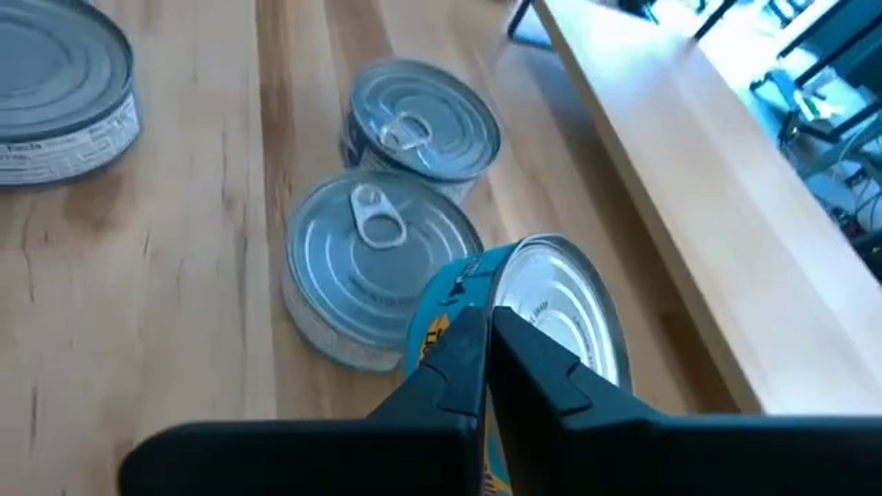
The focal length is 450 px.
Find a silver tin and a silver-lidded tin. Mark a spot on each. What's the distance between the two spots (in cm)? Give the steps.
Silver tin: at (378, 229), depth: about 19.0 cm
Silver-lidded tin: at (421, 128), depth: about 23.2 cm
Offset across the image: about 5.6 cm
Depth offset = 23.2 - 19.0 = 4.2 cm
Straight-line distance = sqrt(offset across the image^2 + depth offset^2) = sqrt(5.6^2 + 4.2^2) = 7.0 cm
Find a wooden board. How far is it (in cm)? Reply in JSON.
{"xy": [782, 294], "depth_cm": 26.4}
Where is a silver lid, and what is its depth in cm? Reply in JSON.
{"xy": [553, 290], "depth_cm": 13.2}
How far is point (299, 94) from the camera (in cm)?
25.4
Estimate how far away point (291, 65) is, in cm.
26.2
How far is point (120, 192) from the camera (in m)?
0.184
